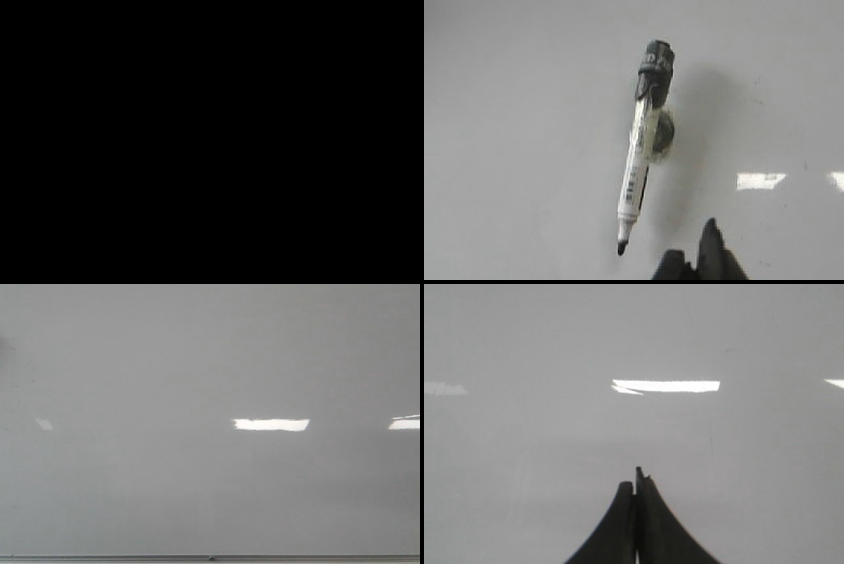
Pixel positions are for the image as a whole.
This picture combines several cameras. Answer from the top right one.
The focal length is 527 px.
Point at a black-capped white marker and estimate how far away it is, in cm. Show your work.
Pixel: (638, 158)
Edge pixels: (618, 233), (662, 42)
Size in pixels = sqrt((662 - 618)**2 + (233 - 42)**2) = 196 px
Physical size ~ 12.6 cm
Distance = focal length * physical size / size in pixels = 527 * 12.6 / 196 = 33.9 cm
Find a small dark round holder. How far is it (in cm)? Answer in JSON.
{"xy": [663, 136], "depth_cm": 35.0}
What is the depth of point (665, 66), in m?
0.338
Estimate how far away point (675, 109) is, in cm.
36.6
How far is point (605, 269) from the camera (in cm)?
35.2
